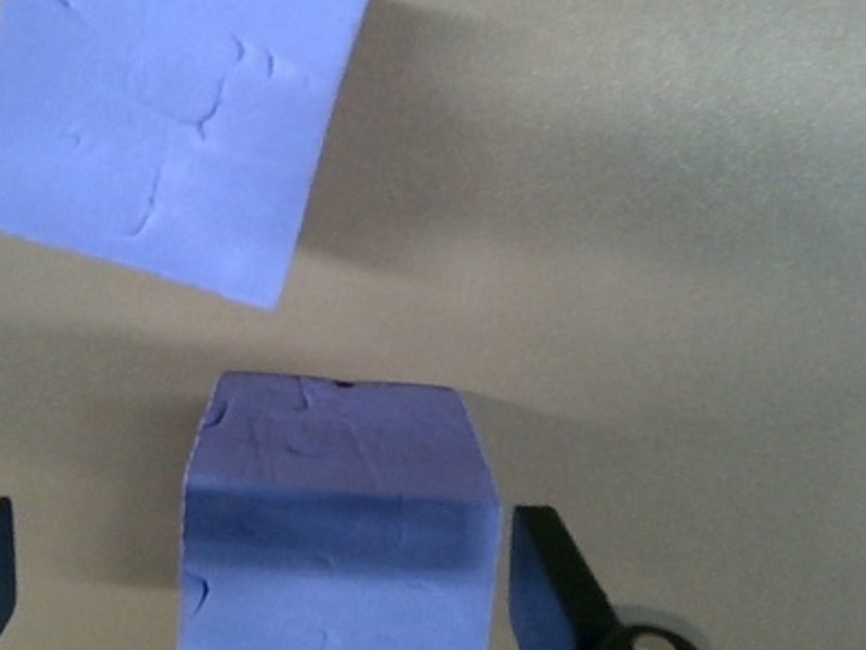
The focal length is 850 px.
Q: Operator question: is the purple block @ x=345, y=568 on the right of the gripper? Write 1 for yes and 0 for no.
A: 1
